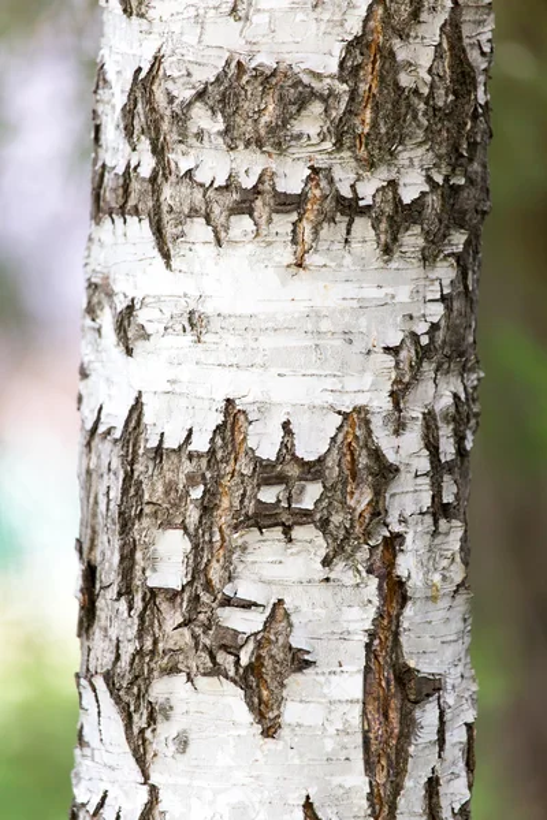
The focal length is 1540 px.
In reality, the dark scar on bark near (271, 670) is 4.0 centimetres wide.
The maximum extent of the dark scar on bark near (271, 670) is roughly 8.6 centimetres.
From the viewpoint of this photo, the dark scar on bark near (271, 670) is 97.0 centimetres away.
